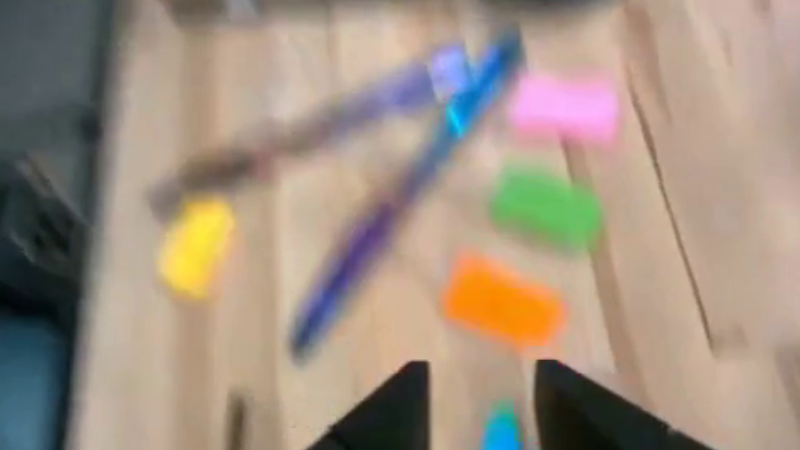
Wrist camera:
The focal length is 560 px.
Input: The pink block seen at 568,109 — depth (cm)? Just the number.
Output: 31.3
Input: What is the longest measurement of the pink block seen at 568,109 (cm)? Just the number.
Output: 6.0
